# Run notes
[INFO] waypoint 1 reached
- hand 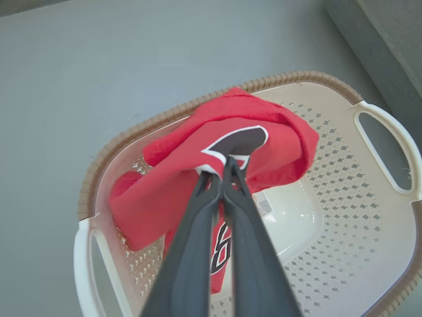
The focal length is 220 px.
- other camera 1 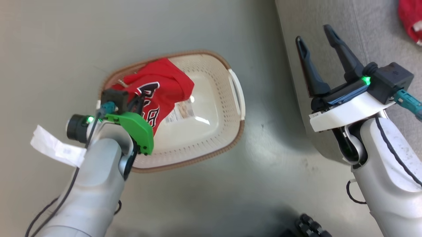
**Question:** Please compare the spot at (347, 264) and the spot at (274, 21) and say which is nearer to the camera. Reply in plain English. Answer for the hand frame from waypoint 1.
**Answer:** The spot at (347, 264) is closer.

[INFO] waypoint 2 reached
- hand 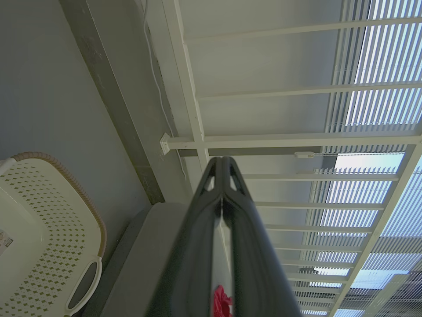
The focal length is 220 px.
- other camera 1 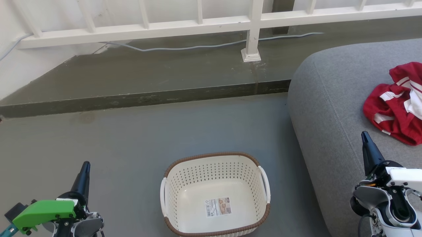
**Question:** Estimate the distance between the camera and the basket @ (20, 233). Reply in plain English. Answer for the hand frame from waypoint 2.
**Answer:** Maybe 42.6 cm.

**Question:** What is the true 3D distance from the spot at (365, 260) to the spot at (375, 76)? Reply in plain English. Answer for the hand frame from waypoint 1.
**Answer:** Around 29.2 cm.

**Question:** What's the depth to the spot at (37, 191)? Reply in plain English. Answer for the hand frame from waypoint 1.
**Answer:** 26.9 cm, roughly.

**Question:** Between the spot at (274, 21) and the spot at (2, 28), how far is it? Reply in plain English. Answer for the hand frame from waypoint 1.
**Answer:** I'd say 44.4 cm.

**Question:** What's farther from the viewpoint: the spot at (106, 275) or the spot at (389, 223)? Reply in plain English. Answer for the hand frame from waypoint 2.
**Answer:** The spot at (389, 223) sits farther back.

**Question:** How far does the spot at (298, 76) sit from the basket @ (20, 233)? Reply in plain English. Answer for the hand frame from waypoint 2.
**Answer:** Estimated: 99.7 cm.

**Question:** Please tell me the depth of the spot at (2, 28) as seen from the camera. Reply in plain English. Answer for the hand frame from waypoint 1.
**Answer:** Maybe 30.0 cm.

